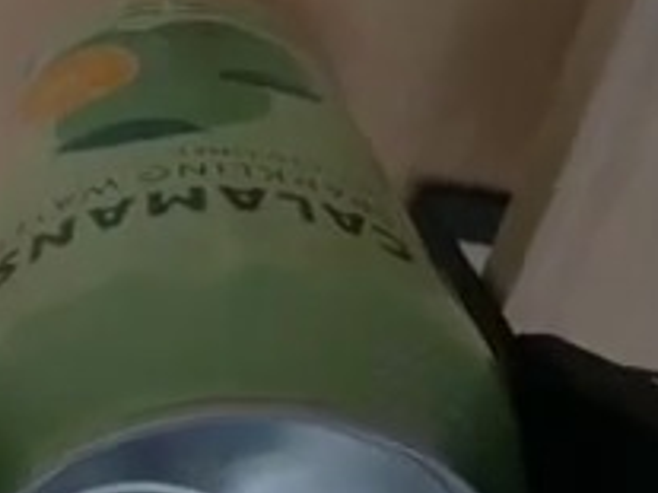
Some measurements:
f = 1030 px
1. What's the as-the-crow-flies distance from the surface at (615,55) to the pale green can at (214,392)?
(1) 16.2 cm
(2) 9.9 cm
(2) 9.9 cm
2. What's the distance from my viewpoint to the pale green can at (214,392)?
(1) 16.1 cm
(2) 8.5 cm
(2) 8.5 cm
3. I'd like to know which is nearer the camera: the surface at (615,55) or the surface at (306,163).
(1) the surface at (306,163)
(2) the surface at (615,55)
(1) the surface at (306,163)
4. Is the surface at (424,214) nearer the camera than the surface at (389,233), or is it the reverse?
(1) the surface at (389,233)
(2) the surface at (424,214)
(1) the surface at (389,233)
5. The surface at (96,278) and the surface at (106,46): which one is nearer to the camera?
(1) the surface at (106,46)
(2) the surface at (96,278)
(2) the surface at (96,278)
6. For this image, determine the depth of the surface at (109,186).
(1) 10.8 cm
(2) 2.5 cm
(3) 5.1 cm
(1) 10.8 cm
